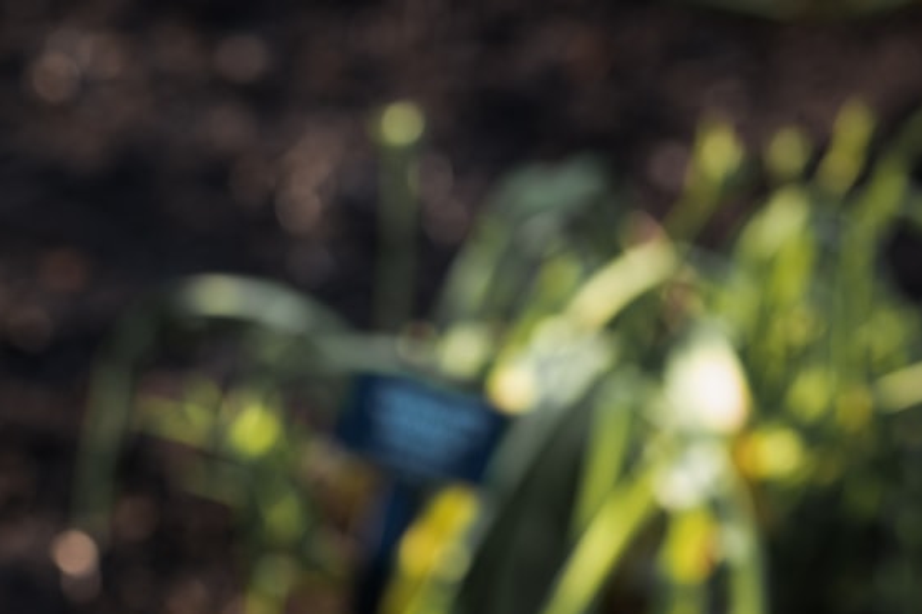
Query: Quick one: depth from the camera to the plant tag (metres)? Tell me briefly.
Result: Approximately 1.58 meters.
